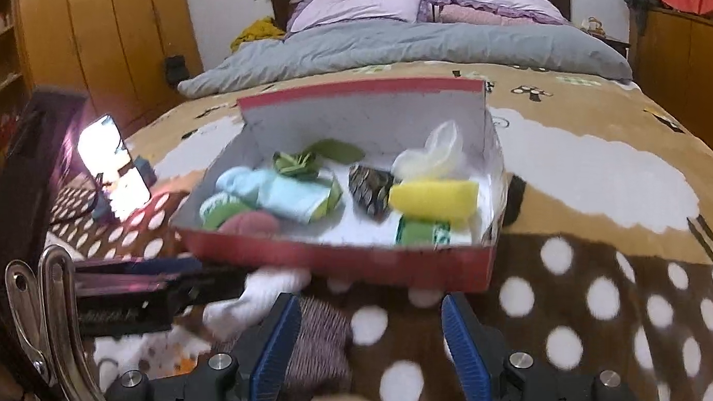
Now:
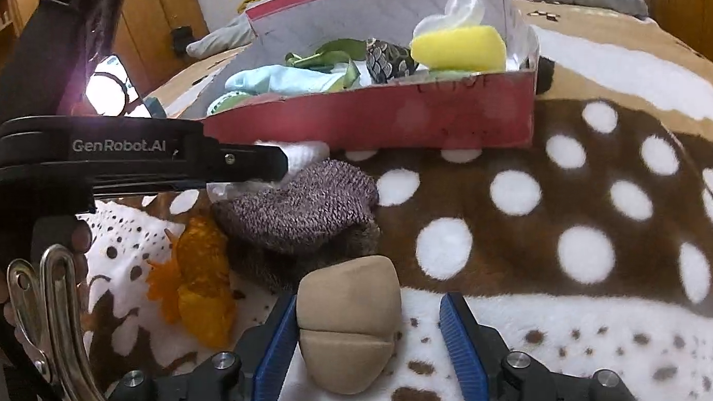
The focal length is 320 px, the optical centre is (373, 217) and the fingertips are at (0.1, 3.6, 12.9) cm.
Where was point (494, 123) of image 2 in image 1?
[456, 276]
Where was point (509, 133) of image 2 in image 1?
[468, 283]
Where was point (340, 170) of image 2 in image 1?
[322, 314]
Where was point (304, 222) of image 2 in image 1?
[296, 372]
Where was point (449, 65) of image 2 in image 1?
[422, 215]
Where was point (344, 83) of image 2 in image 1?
[327, 205]
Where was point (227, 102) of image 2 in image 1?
[218, 210]
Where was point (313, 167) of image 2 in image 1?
[299, 305]
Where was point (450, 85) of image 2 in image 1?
[418, 251]
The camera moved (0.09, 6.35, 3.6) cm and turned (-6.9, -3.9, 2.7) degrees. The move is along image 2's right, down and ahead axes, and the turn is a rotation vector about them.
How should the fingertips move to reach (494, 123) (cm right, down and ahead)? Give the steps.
In image 1: (456, 276)
Lens distortion: too large to triangulate
Estimated depth ≈ 16.3 cm
Right of the camera ≈ 6.7 cm
Down from the camera ≈ -5.2 cm
From the fingertips = (right, down, depth) - fingertips = (6.7, -5.2, 16.3) - (0.1, 3.6, 12.9) = (6.6, -8.8, 3.4) cm
Would closing now pinch that exact spot? no
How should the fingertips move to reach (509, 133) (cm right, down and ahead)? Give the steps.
In image 1: (468, 283)
Lens distortion: too large to triangulate
Estimated depth ≈ 16.6 cm
Right of the camera ≈ 7.7 cm
Down from the camera ≈ -4.8 cm
From the fingertips = (right, down, depth) - fingertips = (7.7, -4.8, 16.6) - (0.1, 3.6, 12.9) = (7.6, -8.4, 3.7) cm
Would closing now pinch that exact spot? no
